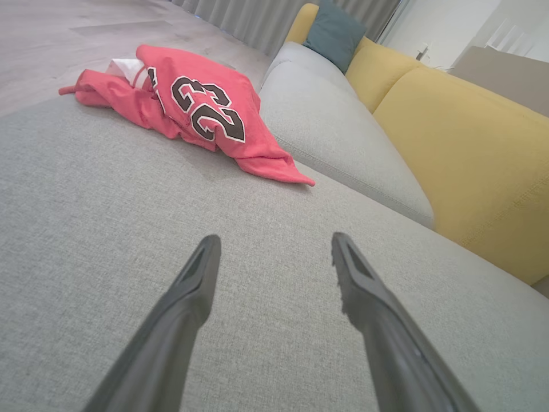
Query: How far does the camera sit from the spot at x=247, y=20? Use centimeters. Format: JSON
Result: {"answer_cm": 329.8}
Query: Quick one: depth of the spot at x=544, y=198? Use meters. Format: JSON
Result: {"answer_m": 0.605}
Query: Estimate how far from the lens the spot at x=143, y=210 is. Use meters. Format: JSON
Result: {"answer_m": 0.237}
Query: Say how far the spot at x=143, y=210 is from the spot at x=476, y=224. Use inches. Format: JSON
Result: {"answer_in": 30.5}
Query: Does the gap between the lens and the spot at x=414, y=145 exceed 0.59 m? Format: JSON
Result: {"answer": true}
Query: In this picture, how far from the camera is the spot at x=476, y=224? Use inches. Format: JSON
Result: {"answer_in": 27.4}
